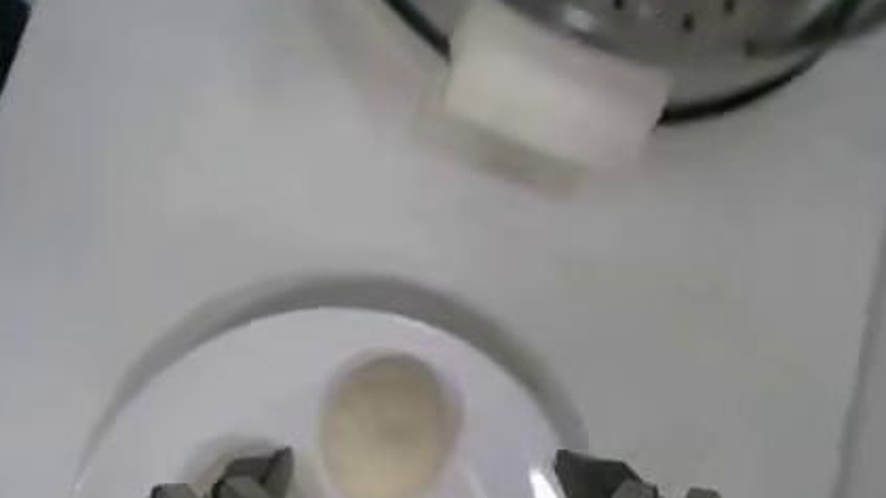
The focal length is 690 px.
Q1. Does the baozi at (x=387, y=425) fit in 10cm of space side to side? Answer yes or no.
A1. yes

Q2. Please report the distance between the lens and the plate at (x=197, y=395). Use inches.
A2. Approximately 15.1in.

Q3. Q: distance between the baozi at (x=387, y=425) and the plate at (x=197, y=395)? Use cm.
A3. I'd say 10.8cm.

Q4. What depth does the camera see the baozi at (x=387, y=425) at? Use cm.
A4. It's roughly 39.8cm from the lens.

